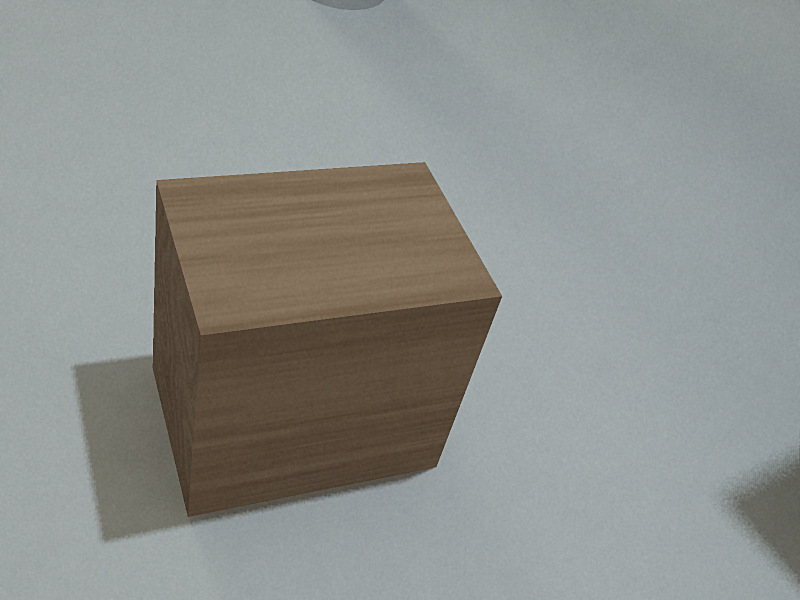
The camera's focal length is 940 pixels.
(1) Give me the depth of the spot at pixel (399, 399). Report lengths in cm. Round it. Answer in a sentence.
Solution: Seen from the camera, the spot at pixel (399, 399) lies at a depth of 22 centimeters.
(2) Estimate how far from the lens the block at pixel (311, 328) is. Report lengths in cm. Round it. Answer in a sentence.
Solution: The block at pixel (311, 328) is at a depth of 19 centimeters.
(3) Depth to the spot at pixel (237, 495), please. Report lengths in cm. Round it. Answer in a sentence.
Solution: The range from the camera to the spot at pixel (237, 495) is 22 centimeters.
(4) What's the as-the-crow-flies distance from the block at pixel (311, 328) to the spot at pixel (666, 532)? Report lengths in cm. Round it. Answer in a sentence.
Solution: Taking depth into account, the block at pixel (311, 328) and the spot at pixel (666, 532) are 12 centimeters apart.
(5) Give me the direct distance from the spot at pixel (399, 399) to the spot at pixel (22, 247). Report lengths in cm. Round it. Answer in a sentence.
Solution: Going straight from the spot at pixel (399, 399) to the spot at pixel (22, 247) covers 13 centimeters.
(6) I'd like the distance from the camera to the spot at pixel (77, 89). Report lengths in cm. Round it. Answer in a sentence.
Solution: From the look of it, the spot at pixel (77, 89) is 33 centimeters from the camera.
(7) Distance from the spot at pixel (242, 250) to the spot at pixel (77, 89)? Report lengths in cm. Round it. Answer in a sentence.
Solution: Between the spot at pixel (77, 89) and the spot at pixel (242, 250), the distance is 17 centimeters.
